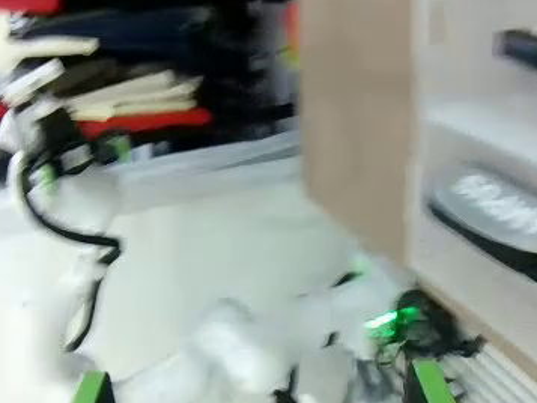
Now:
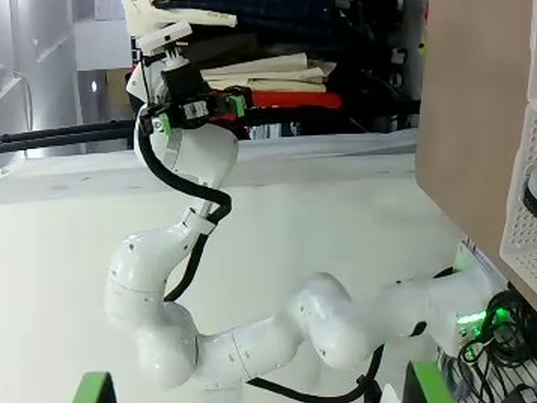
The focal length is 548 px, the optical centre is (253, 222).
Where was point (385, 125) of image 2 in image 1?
[255, 132]
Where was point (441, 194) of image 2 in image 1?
[332, 205]
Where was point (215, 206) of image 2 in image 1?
[106, 250]
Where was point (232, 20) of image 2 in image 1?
[91, 46]
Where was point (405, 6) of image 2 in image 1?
[262, 13]
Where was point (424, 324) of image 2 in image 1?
[336, 333]
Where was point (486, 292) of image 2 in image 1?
[391, 293]
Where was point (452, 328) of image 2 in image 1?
[363, 333]
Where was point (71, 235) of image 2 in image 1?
out of view
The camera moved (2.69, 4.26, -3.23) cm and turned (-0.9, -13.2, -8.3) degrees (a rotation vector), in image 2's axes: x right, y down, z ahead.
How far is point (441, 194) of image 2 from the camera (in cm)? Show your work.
Same point in image 1: (332, 205)
Lens distortion: too large to triangulate
Depth: about 98.8 cm
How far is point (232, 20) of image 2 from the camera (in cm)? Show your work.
Same point in image 1: (91, 46)
Lens distortion: too large to triangulate
Depth: about 186.4 cm
